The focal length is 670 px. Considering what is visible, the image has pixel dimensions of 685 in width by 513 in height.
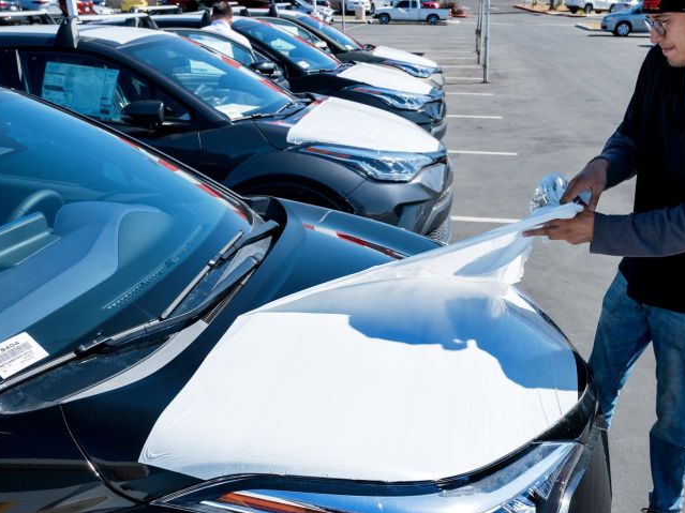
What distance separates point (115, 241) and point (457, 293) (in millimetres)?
1071

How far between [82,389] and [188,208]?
0.99 m

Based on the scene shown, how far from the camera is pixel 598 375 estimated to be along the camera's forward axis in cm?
254

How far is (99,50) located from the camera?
4175 mm

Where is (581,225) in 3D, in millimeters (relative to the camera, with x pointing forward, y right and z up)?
(2102, 745, 97)

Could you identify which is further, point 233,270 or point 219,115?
point 219,115

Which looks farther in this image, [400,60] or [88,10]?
[88,10]

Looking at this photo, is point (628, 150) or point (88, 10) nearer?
point (628, 150)

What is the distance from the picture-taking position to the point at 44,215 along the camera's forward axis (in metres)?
2.20

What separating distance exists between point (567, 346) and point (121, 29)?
3.98m

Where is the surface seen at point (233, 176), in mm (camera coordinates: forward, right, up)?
(4090, -664, 488)

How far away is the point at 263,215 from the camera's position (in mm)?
2608

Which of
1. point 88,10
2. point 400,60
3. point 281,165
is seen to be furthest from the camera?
point 88,10

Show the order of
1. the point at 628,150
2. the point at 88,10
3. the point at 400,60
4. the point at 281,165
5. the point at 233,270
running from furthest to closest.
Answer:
the point at 88,10 > the point at 400,60 > the point at 281,165 > the point at 628,150 > the point at 233,270

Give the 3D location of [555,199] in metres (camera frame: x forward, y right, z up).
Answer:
(2.25, 0.71, 0.19)

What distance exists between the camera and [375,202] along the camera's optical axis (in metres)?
3.99

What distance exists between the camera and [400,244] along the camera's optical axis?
2676 mm

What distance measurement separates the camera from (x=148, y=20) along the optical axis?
21.1 feet

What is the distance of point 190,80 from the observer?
464 cm

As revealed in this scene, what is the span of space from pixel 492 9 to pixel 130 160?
49345 mm

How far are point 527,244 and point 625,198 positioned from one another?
4.80 meters

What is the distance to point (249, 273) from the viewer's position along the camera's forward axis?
6.83ft

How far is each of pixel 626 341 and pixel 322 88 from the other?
18.9 ft
